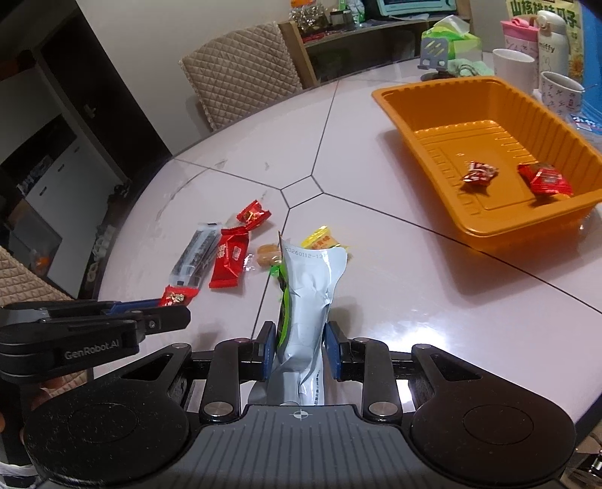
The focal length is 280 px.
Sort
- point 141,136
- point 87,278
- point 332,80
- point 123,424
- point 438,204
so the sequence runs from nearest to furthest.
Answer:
1. point 123,424
2. point 438,204
3. point 332,80
4. point 87,278
5. point 141,136

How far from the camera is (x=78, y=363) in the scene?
0.09m

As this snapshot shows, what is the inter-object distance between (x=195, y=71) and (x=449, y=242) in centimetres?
115.8

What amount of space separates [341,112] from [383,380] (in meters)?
0.49

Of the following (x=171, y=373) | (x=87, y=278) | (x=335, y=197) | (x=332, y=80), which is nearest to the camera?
(x=171, y=373)

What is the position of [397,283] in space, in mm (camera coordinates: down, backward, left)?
(20, -231, -82)

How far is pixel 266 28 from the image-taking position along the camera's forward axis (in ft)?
2.79

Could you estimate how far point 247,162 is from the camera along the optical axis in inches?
17.39

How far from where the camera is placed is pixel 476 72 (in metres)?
0.38

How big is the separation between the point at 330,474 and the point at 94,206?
9.664ft

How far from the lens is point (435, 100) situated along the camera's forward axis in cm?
31.5

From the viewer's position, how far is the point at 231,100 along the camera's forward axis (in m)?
1.03

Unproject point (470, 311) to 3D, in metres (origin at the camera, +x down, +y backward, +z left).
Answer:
(0.041, -0.192, -0.135)

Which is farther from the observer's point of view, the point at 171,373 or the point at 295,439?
the point at 171,373

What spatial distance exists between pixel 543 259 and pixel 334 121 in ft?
1.25

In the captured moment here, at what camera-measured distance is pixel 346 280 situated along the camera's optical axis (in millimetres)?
249

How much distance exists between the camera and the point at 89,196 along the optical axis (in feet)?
6.88

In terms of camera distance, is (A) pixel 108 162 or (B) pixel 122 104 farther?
(A) pixel 108 162

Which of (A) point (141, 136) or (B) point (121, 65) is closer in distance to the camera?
(B) point (121, 65)

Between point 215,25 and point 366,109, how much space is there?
3.579 ft

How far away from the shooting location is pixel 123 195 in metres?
2.47

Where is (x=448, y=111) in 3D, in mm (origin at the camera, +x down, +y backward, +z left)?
(-212, -321, -210)

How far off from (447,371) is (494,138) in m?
0.37
